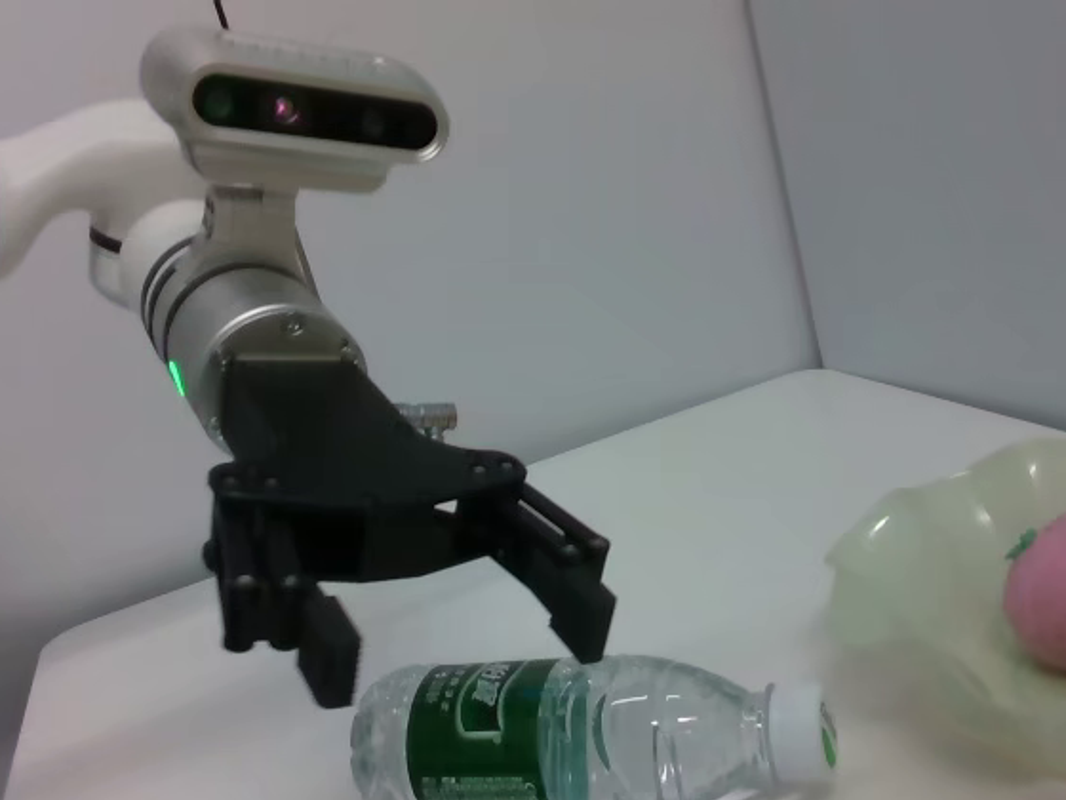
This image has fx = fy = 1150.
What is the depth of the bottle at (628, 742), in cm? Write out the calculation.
Physical span: about 18.1 cm
Edges: (350, 753), (833, 734)
Span in pixels = sqrt((833 - 350)^2 + (753 - 734)^2) = 483 px
Distance = focal length * physical span / span in pixels = 1150 * 18.1 / 483 = 43.1 cm
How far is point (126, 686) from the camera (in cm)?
65.5
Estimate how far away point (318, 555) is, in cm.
29.0
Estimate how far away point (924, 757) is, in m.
0.416
